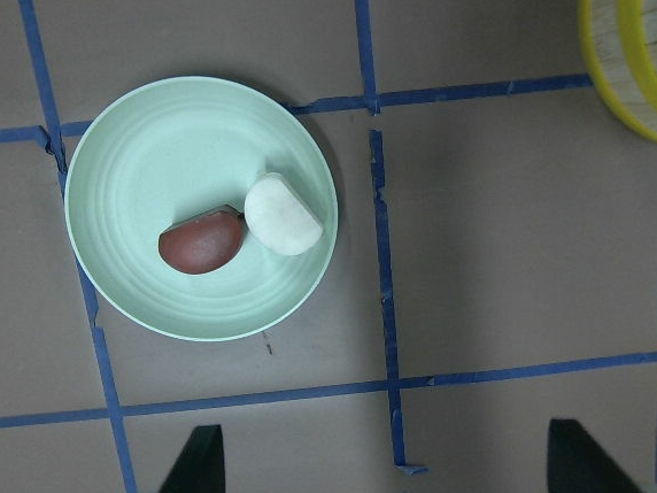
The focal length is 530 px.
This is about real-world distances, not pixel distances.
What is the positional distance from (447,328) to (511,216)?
10.6 cm

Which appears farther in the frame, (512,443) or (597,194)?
(512,443)

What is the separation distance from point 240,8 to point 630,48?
262mm

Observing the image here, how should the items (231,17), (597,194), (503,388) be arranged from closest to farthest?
(231,17)
(597,194)
(503,388)

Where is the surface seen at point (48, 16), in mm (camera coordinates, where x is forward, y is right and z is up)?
(374, -195, 161)

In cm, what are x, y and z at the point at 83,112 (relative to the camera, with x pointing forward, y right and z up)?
(39.3, -17.9, 9.8)

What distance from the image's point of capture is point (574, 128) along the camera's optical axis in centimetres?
40.1

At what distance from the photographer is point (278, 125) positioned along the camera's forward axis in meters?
0.389

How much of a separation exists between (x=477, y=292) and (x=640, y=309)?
14.2 cm

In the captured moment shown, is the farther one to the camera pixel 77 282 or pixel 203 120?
pixel 77 282

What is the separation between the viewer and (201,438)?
0.455ft

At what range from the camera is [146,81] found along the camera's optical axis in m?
0.387

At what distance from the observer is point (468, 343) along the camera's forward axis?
0.448 m

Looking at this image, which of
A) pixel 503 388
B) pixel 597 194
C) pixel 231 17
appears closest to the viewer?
pixel 231 17

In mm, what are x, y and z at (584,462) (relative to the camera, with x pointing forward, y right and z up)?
(124, 60, -51)

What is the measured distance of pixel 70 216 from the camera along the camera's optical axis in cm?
38.8

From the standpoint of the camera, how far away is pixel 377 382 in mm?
456

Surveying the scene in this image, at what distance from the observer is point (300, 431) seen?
1.533 feet

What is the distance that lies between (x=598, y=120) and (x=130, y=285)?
0.380 m

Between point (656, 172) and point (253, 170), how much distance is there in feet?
1.035

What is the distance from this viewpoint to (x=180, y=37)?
1.245 ft

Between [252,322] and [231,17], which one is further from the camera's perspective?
[252,322]

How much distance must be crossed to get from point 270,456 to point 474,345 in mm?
205
